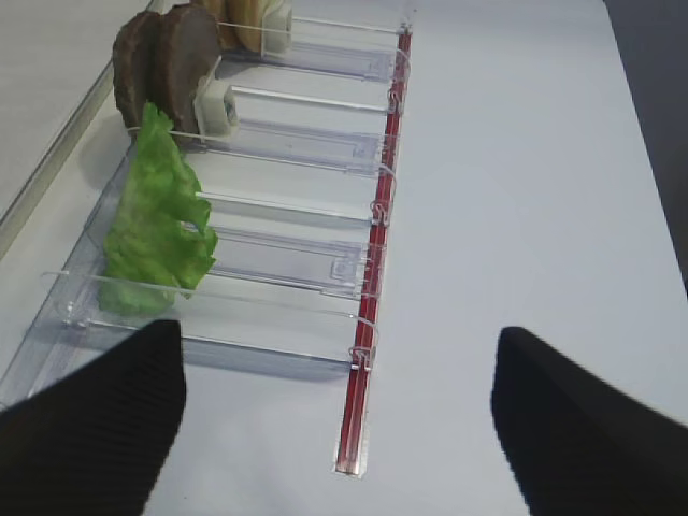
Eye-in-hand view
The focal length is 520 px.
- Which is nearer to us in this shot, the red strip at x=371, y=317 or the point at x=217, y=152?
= red strip at x=371, y=317
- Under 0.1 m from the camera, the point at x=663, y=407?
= No.
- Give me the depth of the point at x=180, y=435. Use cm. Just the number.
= 27.1
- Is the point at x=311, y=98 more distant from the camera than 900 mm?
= No.
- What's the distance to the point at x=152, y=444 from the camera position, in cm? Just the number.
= 10.4
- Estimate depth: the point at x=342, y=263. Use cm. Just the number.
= 33.8
